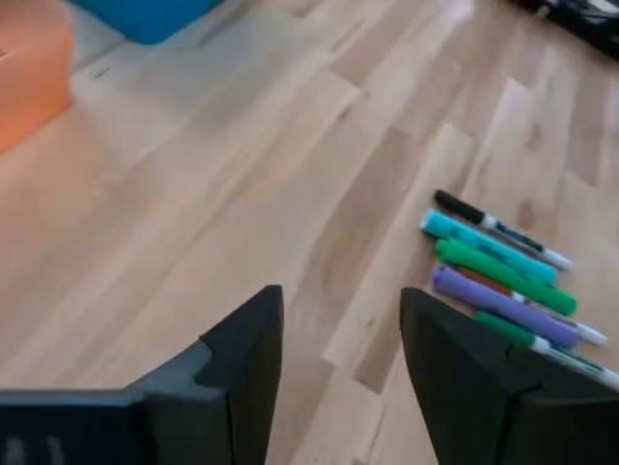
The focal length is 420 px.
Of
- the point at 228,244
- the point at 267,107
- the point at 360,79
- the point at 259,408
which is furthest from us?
the point at 360,79

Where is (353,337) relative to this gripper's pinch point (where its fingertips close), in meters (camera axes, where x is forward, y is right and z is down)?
(0.169, 0.019, 0.050)

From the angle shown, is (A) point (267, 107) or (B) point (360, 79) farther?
(B) point (360, 79)

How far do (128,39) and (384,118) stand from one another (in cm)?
23.6

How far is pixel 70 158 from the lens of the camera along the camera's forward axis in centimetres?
28.3

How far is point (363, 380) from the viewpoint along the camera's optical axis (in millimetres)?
266

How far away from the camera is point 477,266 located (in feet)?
1.068

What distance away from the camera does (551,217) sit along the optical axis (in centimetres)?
39.7

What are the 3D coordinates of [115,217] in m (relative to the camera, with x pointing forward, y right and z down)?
(0.272, -0.126, -0.010)

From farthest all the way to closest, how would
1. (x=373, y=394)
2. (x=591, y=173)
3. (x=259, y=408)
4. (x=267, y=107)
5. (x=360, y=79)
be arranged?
(x=591, y=173), (x=360, y=79), (x=267, y=107), (x=373, y=394), (x=259, y=408)

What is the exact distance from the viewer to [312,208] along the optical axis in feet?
1.054

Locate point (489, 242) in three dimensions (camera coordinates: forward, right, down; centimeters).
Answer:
(33.5, 14.5, 0.8)

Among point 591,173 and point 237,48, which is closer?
point 237,48

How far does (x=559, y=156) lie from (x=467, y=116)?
11.3 cm

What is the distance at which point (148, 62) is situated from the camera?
34.7 centimetres

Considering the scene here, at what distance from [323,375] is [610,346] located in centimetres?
25.2

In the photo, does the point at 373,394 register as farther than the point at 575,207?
No

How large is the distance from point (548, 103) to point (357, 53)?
0.248m

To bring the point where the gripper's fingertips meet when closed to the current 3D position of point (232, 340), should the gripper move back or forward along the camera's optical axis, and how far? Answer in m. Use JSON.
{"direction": "back", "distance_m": 0.037}

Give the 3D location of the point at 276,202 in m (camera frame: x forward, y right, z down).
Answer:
(0.314, -0.025, -0.023)

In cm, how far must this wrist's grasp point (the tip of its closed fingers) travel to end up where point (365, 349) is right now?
17.9

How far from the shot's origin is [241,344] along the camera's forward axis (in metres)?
0.072

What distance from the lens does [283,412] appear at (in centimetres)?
24.2

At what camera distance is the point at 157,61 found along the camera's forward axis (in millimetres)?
350

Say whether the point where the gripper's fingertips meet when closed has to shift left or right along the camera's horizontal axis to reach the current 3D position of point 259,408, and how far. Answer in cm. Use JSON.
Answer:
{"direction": "left", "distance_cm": 2.0}

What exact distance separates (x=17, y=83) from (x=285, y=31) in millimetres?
255

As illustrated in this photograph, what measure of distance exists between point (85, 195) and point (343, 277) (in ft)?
0.597
